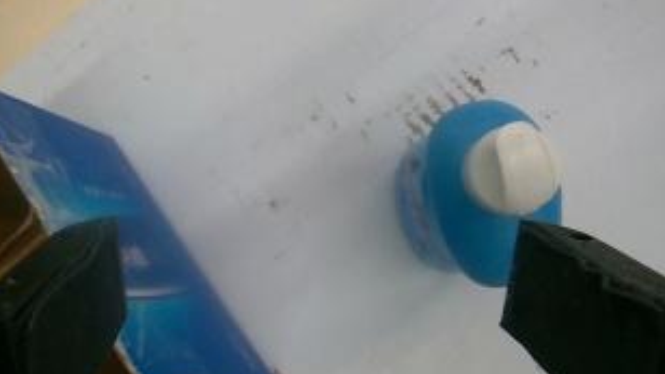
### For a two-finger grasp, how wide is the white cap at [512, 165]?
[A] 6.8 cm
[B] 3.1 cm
[B]

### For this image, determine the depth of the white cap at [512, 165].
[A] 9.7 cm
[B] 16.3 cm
[B]

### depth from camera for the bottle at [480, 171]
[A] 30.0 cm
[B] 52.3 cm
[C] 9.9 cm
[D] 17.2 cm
[D]

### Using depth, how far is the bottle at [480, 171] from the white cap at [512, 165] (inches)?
0.5 in

